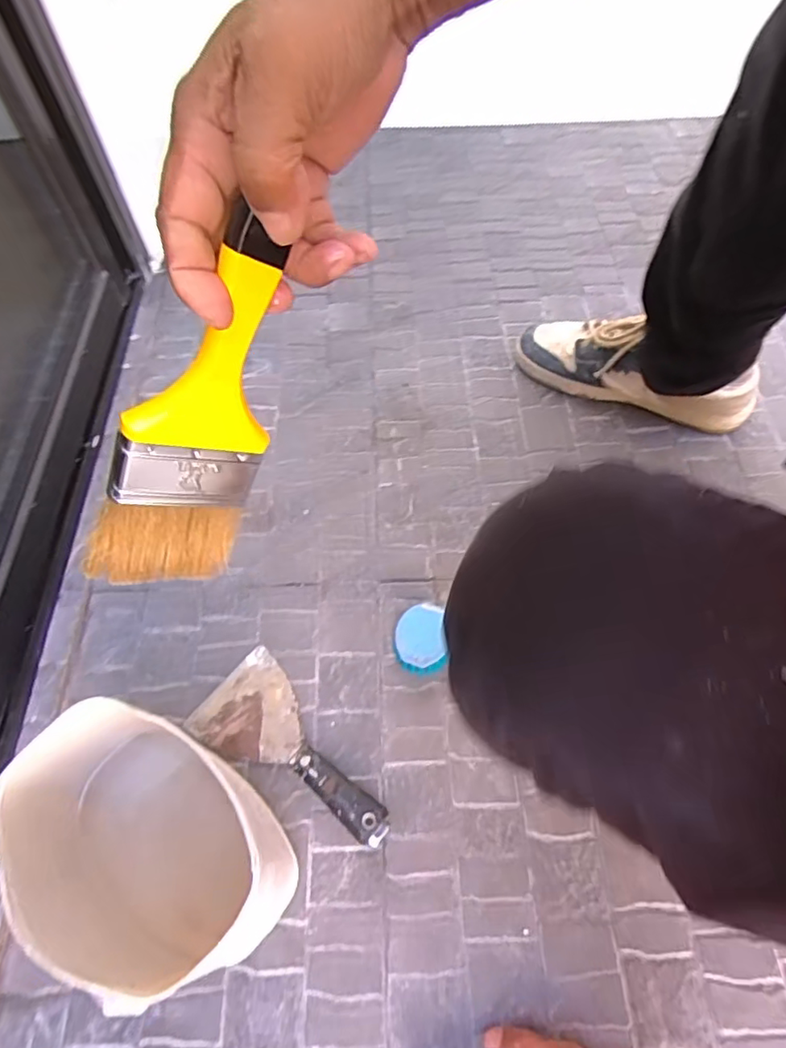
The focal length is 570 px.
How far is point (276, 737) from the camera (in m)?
0.499
